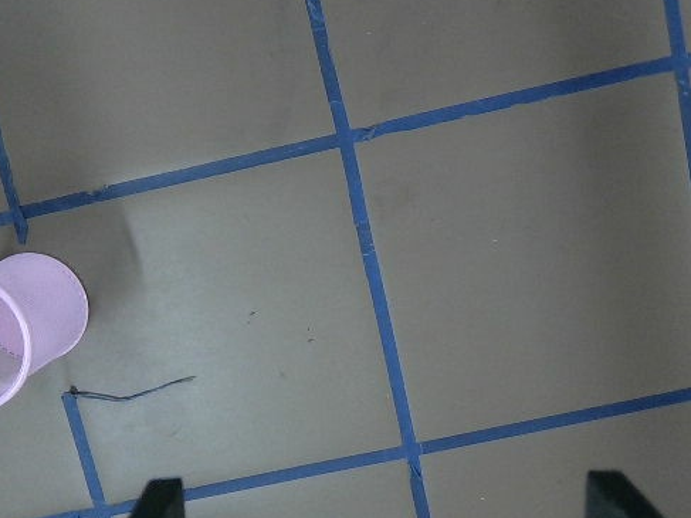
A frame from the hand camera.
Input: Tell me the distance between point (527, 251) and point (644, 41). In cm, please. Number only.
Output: 16.4
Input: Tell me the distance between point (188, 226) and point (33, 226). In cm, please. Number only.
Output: 11.4
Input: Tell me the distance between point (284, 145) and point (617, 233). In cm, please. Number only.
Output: 24.6
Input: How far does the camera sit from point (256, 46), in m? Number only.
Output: 0.456
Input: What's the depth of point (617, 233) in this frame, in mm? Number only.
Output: 475
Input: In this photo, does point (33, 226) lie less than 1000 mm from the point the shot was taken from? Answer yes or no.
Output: yes
